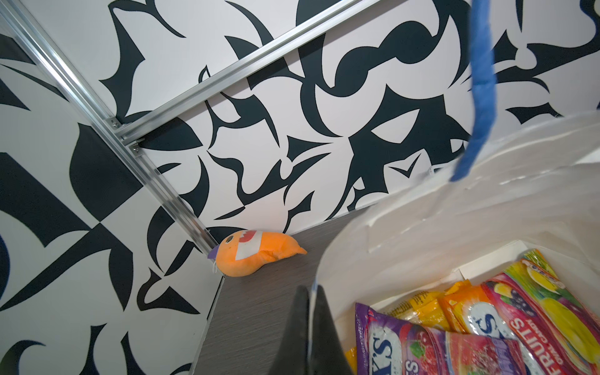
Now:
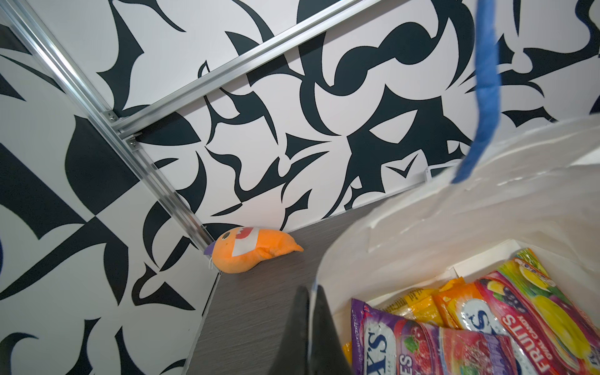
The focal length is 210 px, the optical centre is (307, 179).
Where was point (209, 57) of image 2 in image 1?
[209, 62]
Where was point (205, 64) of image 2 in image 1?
[206, 69]
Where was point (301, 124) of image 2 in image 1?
[302, 126]
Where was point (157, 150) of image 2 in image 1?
[159, 156]
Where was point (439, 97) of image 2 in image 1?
[441, 96]
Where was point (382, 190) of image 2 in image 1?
[386, 191]
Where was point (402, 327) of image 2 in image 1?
[408, 332]
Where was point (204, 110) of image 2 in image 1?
[206, 114]
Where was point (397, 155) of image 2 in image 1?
[399, 155]
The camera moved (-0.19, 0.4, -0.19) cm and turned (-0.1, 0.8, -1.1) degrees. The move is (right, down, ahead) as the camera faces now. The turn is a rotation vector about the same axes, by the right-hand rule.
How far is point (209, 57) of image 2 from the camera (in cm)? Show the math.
In image 1: (209, 62)
Lens distortion: small, but non-square pixels can throw off triangulation
Depth by eye ≈ 43.1 cm
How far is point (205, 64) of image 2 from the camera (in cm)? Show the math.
In image 1: (206, 69)
Lens distortion: small, but non-square pixels can throw off triangulation
Depth by eye ≈ 43.6 cm
